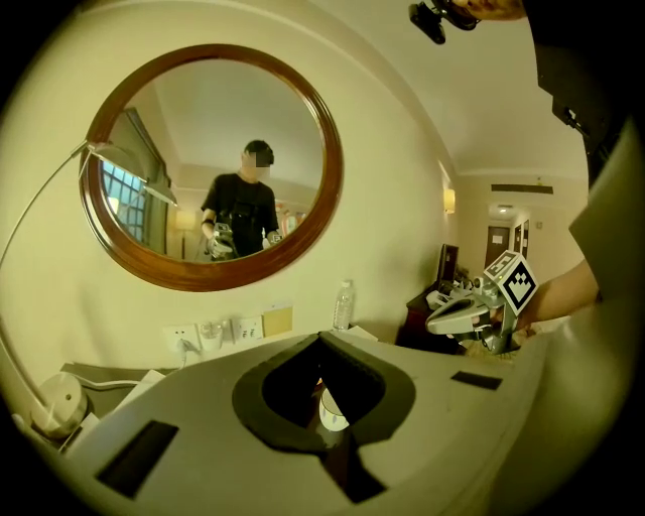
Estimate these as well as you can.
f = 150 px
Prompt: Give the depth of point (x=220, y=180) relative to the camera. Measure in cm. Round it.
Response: Approx. 33 cm

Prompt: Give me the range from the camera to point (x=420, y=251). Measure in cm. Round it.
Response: Approx. 114 cm

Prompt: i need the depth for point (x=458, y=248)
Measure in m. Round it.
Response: Approx. 1.39 m

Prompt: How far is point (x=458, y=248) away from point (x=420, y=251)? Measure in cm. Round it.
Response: Approx. 79 cm

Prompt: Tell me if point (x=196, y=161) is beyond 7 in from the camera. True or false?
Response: True

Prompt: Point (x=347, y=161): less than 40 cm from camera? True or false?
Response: False

